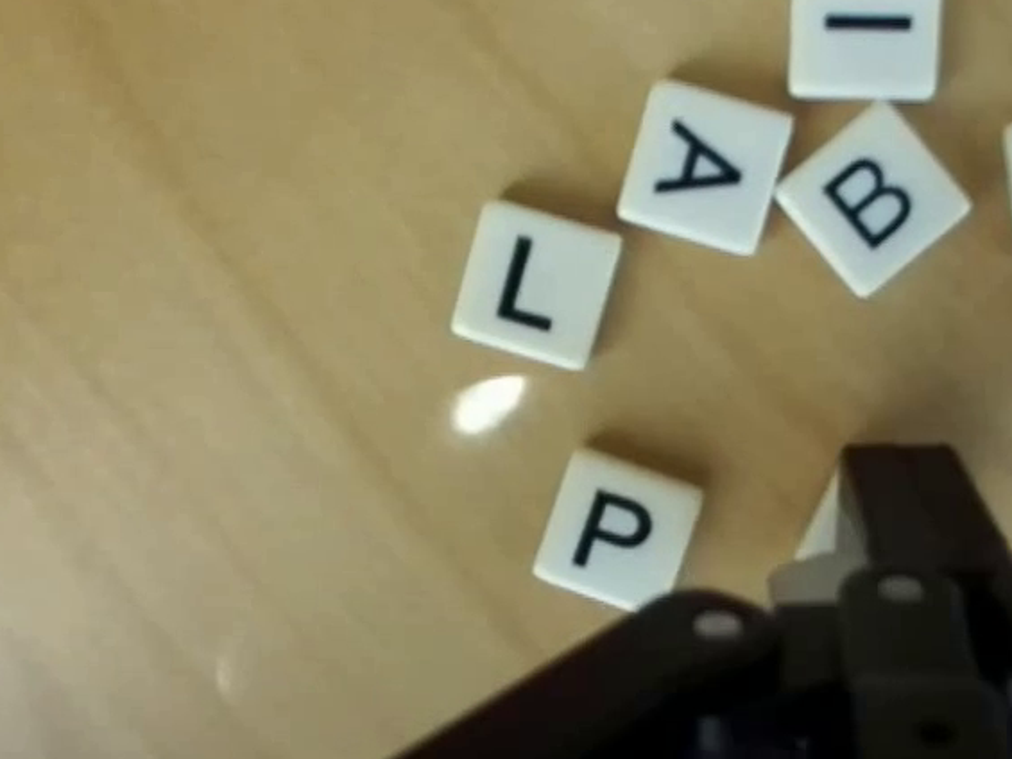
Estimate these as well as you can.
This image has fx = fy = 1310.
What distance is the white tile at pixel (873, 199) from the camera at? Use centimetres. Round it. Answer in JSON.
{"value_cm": 17}
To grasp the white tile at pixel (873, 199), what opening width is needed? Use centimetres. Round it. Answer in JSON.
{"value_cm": 2}
